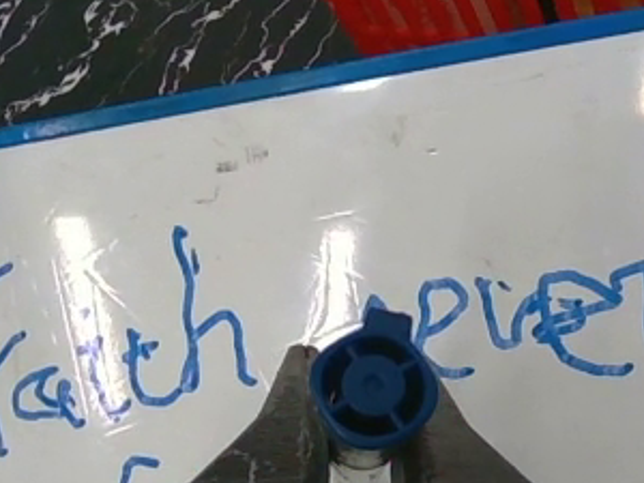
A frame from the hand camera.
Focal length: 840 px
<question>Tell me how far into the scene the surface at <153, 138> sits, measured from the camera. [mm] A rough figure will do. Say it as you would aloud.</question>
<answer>Two hundred forty-three millimetres</answer>
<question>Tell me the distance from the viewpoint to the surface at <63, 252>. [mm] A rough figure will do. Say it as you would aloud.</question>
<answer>Two hundred fifty-four millimetres</answer>
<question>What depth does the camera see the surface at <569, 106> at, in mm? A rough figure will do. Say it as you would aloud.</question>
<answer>Two hundred twelve millimetres</answer>
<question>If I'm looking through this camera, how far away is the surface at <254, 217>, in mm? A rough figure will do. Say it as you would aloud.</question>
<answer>Two hundred thirty-seven millimetres</answer>
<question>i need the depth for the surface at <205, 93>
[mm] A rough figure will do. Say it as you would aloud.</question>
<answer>Two hundred thirty-seven millimetres</answer>
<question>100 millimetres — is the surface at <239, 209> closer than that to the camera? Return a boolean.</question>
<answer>False</answer>
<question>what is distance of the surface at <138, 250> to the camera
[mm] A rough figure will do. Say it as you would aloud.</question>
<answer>Two hundred forty-eight millimetres</answer>
